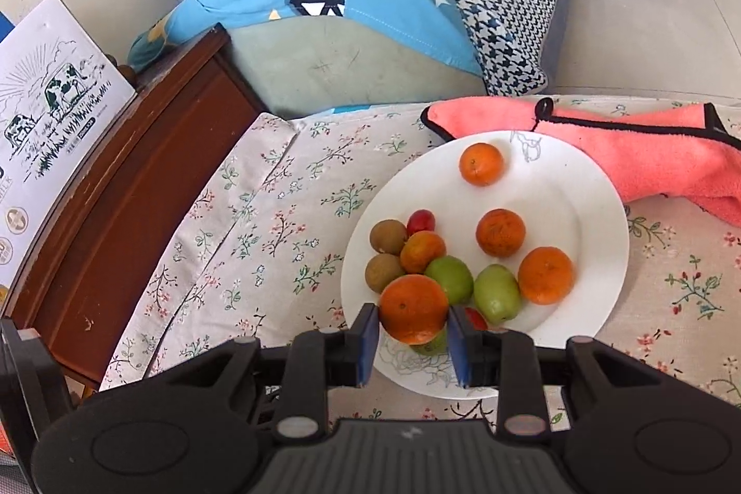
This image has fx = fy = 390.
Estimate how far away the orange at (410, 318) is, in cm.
14.7
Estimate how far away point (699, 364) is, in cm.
16.3
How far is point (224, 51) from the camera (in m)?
0.46
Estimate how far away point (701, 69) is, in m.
0.67
